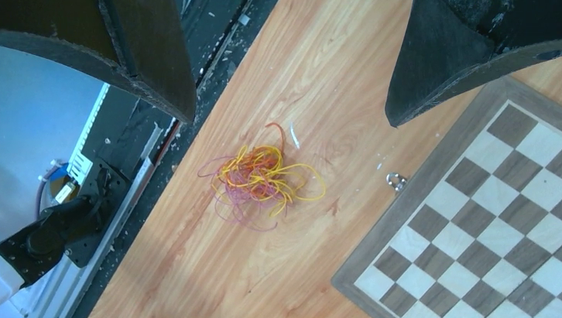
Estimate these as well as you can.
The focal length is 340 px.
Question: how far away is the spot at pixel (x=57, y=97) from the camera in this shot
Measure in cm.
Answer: 54 cm

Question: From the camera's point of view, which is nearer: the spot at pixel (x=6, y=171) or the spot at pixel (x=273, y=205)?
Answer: The spot at pixel (x=273, y=205)

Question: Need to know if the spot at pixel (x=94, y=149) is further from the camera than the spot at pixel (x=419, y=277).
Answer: Yes

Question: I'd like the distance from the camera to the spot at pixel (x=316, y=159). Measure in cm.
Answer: 40 cm

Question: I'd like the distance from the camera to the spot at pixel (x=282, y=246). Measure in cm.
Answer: 44 cm

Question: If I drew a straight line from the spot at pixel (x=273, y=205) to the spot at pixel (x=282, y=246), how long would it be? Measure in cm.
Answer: 6 cm

